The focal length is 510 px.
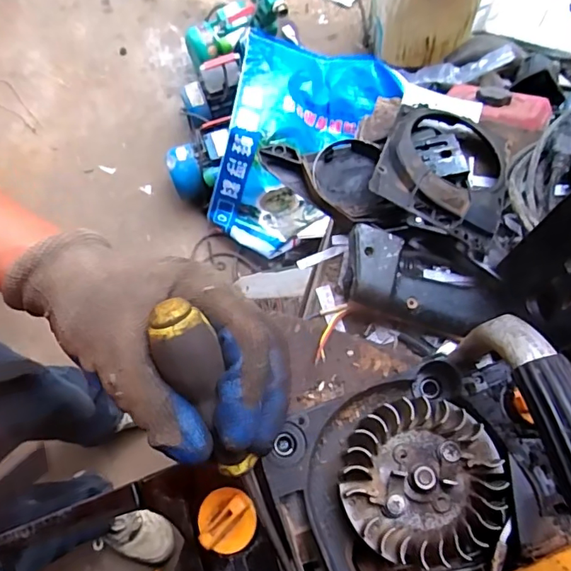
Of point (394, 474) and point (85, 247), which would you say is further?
point (394, 474)

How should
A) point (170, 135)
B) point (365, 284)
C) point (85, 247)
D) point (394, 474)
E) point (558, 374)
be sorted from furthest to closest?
point (170, 135) → point (365, 284) → point (394, 474) → point (85, 247) → point (558, 374)

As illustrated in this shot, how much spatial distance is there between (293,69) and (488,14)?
541mm

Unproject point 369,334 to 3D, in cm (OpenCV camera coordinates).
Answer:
(7.7, 4.6, 46.5)

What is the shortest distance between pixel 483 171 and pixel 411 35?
0.891 meters

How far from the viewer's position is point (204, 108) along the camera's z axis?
4.457 ft

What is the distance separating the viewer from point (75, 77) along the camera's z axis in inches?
59.42

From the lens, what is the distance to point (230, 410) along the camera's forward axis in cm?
22.4

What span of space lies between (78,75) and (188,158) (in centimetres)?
53.4

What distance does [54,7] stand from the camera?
1.574 meters

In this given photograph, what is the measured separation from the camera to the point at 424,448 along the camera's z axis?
0.310 m

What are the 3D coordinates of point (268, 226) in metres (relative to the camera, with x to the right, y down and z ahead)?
(-0.044, -0.149, 1.276)

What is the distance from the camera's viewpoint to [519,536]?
0.286 metres

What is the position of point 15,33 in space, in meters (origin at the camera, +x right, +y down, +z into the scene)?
(-0.858, -0.802, 1.606)

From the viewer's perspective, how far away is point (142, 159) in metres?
1.448

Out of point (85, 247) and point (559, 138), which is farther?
point (559, 138)

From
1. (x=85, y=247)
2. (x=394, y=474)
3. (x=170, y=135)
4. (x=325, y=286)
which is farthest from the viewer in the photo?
(x=170, y=135)

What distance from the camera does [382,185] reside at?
0.442 meters

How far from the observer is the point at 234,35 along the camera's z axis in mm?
1362

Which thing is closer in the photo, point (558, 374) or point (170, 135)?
point (558, 374)

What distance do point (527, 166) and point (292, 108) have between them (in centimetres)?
80.2

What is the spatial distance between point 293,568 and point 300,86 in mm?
1135

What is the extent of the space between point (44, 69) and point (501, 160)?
1493 millimetres
